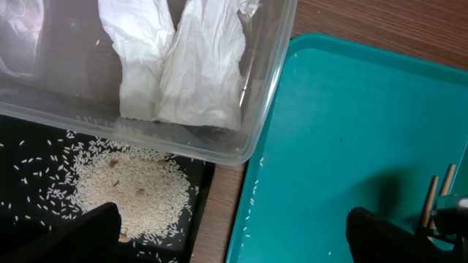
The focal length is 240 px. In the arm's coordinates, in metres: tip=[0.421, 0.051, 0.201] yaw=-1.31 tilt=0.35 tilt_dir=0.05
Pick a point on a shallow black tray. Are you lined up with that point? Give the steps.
Shallow black tray: pixel (18, 130)
Where the gripper would land: (223, 158)
Gap right in the picture ≈ -0.239 m
Gap up in the picture ≈ 0.011 m
Picture right, in the arm's axes = (cos(yaw), sin(yaw)) = (cos(-1.31), sin(-1.31)) = (0.258, -0.966)
Picture up, in the arm's axes = (-sin(yaw), cos(yaw)) = (0.966, 0.258)
Move = gap right × picture right + gap up × picture up = -0.239 × (0.258, -0.966) + 0.011 × (0.966, 0.258) = (-0.051, 0.234) m
Goal = tip + move = (0.421, 0.051) + (-0.051, 0.234) = (0.370, 0.285) m
Length of the move = √((-0.051)² + 0.234²) = 0.239 m
Lined up (within 0.02 m)? 0.239 ≥ 0.02, so no
